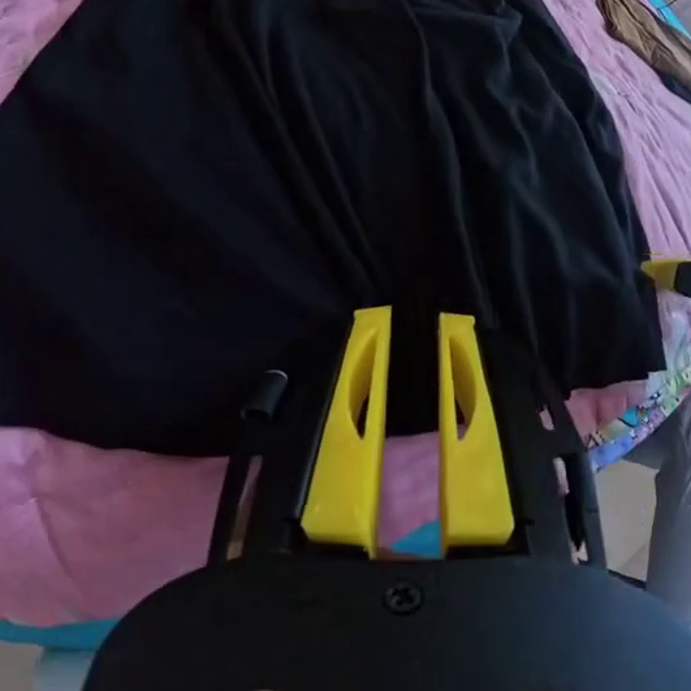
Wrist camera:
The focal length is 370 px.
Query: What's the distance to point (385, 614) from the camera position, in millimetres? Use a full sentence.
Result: The distance between the lens and point (385, 614) is 47 millimetres.
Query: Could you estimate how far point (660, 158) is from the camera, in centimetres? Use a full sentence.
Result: Point (660, 158) has a depth from the camera of 27.2 centimetres.
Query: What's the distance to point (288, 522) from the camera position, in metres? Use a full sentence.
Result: Along the camera's viewing axis, point (288, 522) is 0.068 metres out.
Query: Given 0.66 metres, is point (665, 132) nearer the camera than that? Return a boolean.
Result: true
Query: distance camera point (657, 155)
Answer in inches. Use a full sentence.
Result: In camera coordinates, point (657, 155) has a depth of 10.7 inches.
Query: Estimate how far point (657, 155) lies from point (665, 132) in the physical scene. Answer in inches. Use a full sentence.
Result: distance from point (665, 132) to point (657, 155) is roughly 3.4 inches
